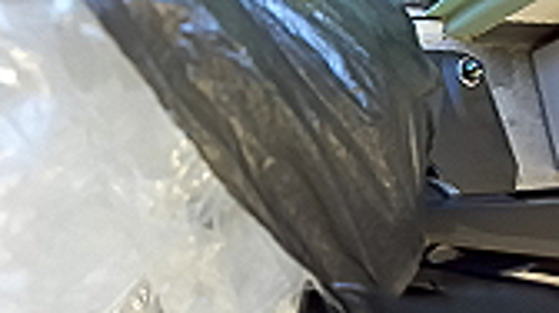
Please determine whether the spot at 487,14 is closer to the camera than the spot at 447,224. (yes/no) no
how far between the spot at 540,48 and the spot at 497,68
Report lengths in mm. 154
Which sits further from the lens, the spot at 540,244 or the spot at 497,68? spot at 497,68
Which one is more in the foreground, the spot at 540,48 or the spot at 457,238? spot at 457,238
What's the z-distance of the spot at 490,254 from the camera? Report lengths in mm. 197
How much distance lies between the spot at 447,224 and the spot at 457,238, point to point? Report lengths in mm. 11
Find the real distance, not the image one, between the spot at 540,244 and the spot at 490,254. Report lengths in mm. 35
